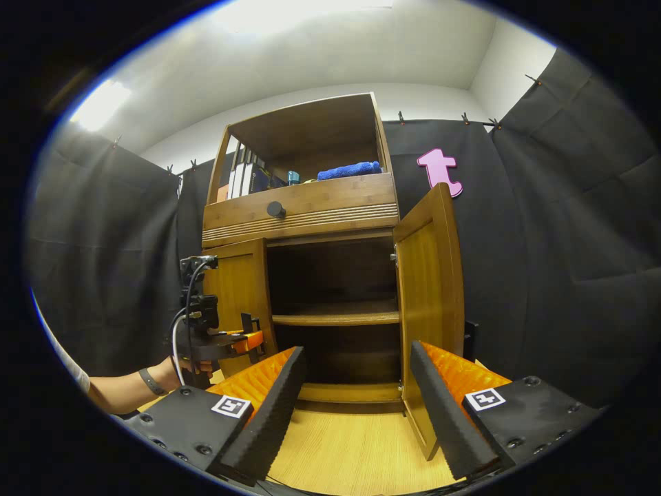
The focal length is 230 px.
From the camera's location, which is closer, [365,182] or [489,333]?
[365,182]

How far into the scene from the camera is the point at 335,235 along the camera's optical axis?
1.731 feet

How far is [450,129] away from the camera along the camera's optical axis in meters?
0.908

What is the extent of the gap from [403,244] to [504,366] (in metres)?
0.931

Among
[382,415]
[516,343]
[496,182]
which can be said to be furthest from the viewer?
[496,182]

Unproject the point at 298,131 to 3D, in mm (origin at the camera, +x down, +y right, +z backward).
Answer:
(-597, -157, -867)

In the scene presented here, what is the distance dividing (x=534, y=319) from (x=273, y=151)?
1517mm

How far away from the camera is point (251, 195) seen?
60.0 cm

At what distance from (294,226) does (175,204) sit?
127.3 centimetres

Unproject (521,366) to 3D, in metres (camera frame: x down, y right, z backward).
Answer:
(0.618, 0.859, -0.578)

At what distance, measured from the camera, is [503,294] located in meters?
0.711

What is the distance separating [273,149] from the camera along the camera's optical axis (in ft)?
3.221

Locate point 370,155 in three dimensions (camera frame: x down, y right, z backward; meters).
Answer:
(-0.495, 0.177, -0.943)

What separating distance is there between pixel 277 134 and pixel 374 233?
75.5 centimetres

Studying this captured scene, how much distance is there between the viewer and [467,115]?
926mm

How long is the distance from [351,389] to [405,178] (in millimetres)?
983

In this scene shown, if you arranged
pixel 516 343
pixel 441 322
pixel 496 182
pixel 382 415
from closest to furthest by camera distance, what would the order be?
1. pixel 441 322
2. pixel 382 415
3. pixel 516 343
4. pixel 496 182

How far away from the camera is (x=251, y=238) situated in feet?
1.888

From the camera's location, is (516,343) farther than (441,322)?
Yes

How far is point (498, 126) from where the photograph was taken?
80.3 cm

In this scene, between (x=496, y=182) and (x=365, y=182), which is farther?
(x=496, y=182)

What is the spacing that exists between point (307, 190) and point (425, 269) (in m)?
0.392

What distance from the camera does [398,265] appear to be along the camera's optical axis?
1.545ft
